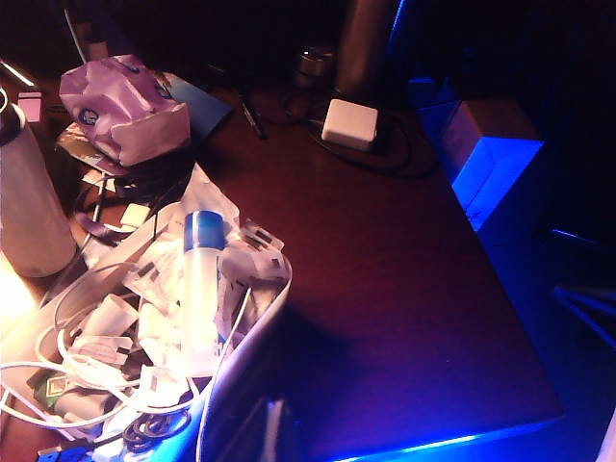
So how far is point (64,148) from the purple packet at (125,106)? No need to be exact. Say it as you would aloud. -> Eleven centimetres
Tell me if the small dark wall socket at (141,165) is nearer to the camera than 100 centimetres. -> Not found
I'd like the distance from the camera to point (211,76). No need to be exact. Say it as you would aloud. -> Seventy centimetres
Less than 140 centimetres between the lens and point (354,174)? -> Yes
